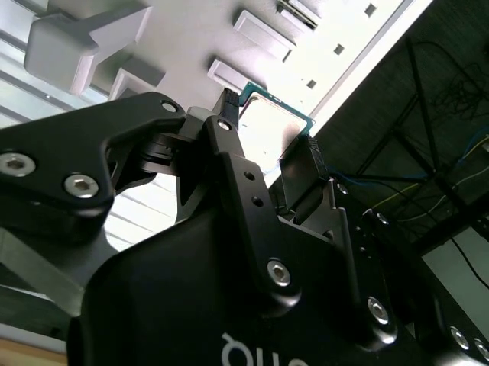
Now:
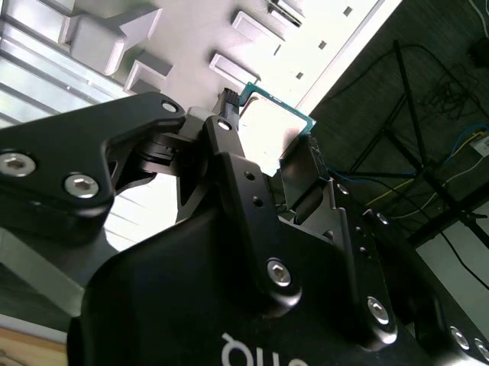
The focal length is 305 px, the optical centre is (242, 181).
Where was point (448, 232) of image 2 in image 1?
[460, 239]
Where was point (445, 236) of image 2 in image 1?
[456, 243]
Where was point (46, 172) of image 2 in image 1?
on the gripper
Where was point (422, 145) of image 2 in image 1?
[434, 148]
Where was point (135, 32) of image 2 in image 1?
[117, 36]
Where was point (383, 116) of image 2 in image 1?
[392, 116]
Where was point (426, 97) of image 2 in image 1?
[438, 97]
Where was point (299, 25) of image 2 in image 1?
[313, 27]
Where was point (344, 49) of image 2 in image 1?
[365, 55]
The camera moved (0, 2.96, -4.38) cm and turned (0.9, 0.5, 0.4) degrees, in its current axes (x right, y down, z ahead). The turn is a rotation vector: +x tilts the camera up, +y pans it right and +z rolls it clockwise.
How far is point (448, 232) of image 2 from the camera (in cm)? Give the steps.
In image 1: (460, 239)
Lens distortion: small
Corrected for the turn = (460, 239) rotated by (-0.9, -0.5, -0.4) degrees = (457, 242)
Parallax in y = 242 − 232 = 10 px
Pixels from centre = 242 − 181 = 61 px
Depth = (focal length × move down − pixels from centre × move ahead) / parallax = (305 × 2.96 − 61 × (-4.38)) / 10 = (902.8 − (-267.18)) / 10 = 1169.98 / 10 = 117.0 cm
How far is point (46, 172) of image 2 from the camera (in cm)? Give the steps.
In image 1: it moves with the camera, so can't triangulate
Depth by eye ≈ 6.4 cm
